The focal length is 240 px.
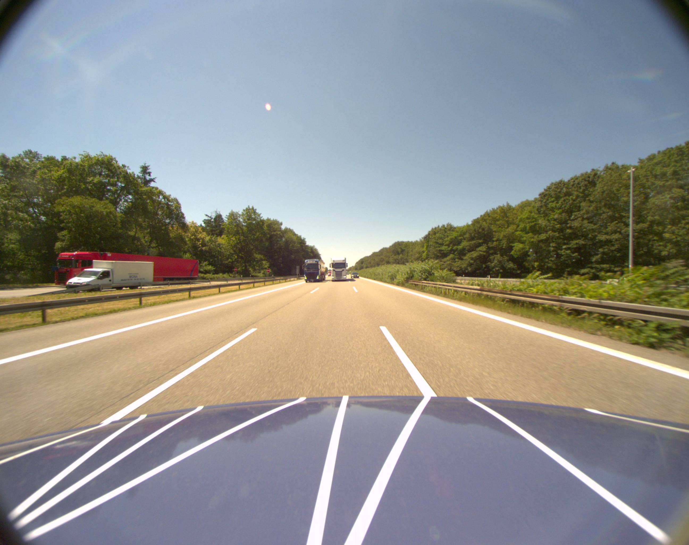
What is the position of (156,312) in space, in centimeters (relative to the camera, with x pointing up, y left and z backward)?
(-171, 871, -1112)

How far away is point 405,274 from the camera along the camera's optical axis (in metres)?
23.4

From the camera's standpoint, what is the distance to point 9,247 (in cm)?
4739

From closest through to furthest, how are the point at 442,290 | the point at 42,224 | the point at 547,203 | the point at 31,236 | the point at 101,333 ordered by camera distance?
1. the point at 101,333
2. the point at 442,290
3. the point at 31,236
4. the point at 42,224
5. the point at 547,203

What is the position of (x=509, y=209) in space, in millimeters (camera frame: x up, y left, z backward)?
(16344, -40903, -60648)

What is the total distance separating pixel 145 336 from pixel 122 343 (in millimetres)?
683

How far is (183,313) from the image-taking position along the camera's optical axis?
10.5 metres

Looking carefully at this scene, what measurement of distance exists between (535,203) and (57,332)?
231 ft

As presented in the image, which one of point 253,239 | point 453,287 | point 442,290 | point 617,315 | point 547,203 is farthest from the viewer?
point 253,239

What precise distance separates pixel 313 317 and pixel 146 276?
26.9m

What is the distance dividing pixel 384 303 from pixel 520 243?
187 ft

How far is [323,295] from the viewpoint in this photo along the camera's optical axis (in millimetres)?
17108

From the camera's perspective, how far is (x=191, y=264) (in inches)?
1569

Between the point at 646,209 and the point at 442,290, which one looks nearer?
the point at 442,290

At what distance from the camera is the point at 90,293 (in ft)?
64.2

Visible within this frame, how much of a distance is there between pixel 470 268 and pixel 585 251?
2530cm

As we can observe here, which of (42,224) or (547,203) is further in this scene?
(547,203)

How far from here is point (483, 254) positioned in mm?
66463

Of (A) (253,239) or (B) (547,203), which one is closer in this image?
(B) (547,203)

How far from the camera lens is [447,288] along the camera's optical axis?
1440 cm

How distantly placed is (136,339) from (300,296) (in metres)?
10.6

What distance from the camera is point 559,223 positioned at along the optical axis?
46.5 metres

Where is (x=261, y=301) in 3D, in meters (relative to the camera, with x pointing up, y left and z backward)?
(-1.55, 4.97, -14.35)
